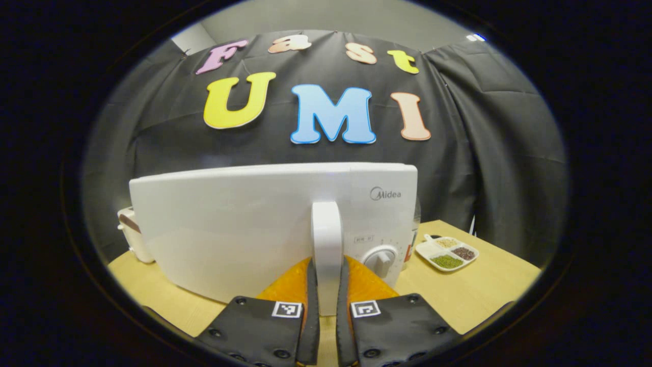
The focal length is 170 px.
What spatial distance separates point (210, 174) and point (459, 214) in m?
1.029

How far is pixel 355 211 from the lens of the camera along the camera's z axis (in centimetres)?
14.8

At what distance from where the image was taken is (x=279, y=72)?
1.908ft

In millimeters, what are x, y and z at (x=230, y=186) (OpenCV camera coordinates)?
(-87, 0, 132)

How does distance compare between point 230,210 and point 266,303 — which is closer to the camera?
point 266,303

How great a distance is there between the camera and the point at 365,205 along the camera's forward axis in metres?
0.149

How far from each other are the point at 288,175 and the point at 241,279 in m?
0.148

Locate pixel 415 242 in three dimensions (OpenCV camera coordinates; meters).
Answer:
(0.283, 0.200, 0.425)

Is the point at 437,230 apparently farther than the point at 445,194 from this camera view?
No

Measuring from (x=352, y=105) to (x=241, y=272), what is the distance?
0.754 meters

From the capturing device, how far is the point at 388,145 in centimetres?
65.8

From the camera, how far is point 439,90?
0.684 metres

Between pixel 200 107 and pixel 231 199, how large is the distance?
0.759 m

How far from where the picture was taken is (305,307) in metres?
0.062

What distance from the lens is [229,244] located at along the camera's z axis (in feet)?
0.451

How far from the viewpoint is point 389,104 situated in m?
0.665

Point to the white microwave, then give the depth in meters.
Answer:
[229,224], 0.136 meters
